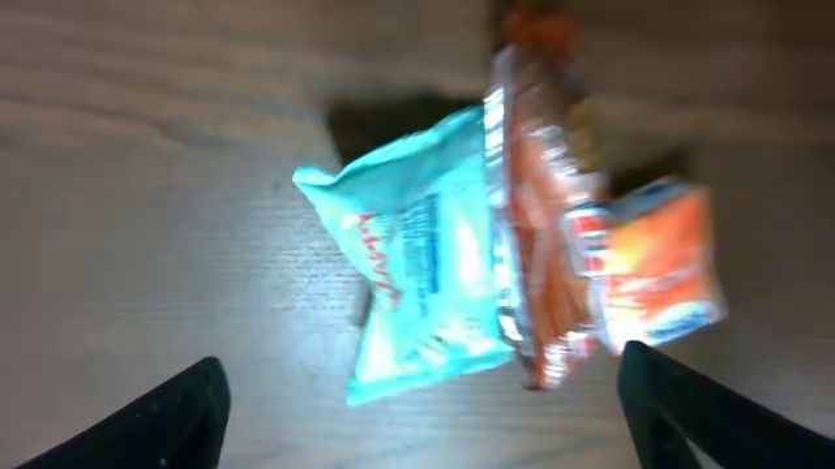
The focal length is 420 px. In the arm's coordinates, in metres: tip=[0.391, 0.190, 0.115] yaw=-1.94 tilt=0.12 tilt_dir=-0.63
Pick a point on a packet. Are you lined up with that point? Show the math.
Packet: pixel (401, 207)
Spot straight below the gripper: (408, 258)
Gap right in the picture ≈ -0.003 m
Gap up in the picture ≈ 0.020 m
Picture right, in the arm's axes = (cos(yaw), sin(yaw)) = (cos(-1.94), sin(-1.94)) = (-0.361, -0.933)
Picture up, in the arm's axes = (-sin(yaw), cos(yaw)) = (0.933, -0.361)
Move = gap right · picture right + gap up · picture up = -0.003 · (-0.361, -0.933) + 0.020 · (0.933, -0.361) = (0.020, -0.004) m
Goal = tip + move = (0.391, 0.190) + (0.020, -0.004) = (0.411, 0.186) m
Length of the move = √(0.020² + (-0.004)²) = 0.02040 m
Lined up (within 0.02 m)? 0.02040 ≥ 0.02, so no
